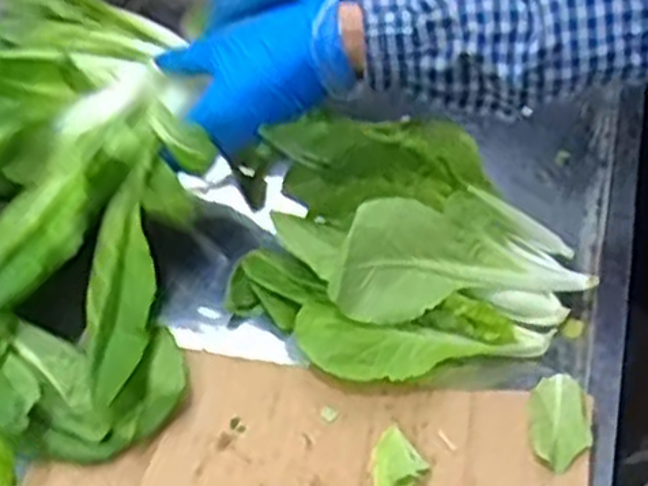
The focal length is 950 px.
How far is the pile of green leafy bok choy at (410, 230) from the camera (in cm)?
53.8
